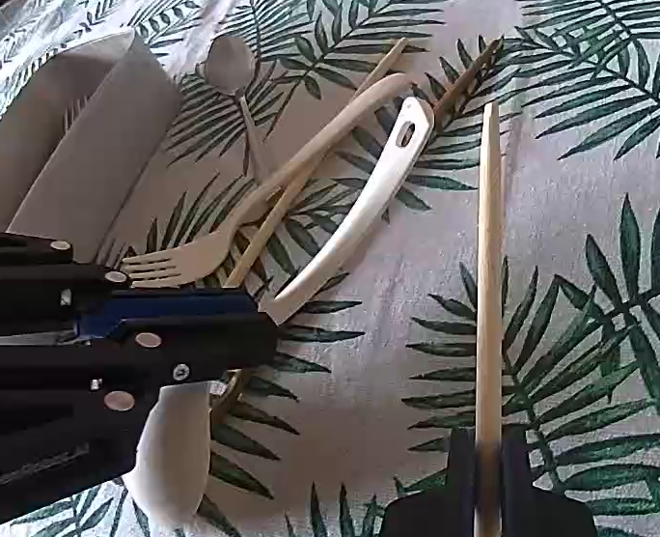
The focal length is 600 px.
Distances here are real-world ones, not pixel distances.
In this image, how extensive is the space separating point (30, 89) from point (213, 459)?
0.293 m

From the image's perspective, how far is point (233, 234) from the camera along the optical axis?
252mm

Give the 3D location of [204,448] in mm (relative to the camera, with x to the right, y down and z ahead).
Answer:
(-42, 55, 180)

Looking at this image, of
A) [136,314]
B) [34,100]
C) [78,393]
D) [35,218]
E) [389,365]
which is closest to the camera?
[78,393]

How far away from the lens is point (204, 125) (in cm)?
31.6

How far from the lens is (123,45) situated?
1.072 ft

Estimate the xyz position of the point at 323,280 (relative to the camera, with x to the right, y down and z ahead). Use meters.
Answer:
(-0.002, 0.004, 0.217)

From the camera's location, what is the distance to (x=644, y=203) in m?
0.179

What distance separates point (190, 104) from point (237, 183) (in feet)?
0.303

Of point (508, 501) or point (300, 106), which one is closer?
point (508, 501)

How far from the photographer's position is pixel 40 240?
0.616 ft

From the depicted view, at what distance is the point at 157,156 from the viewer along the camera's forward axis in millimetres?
320

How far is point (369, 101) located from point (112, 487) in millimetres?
189

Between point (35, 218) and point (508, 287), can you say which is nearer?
point (508, 287)

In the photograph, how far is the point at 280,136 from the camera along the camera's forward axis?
0.279 meters

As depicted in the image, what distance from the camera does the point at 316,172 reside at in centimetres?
25.4

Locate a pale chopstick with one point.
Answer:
(488, 269)

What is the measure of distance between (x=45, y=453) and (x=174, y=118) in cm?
25.7
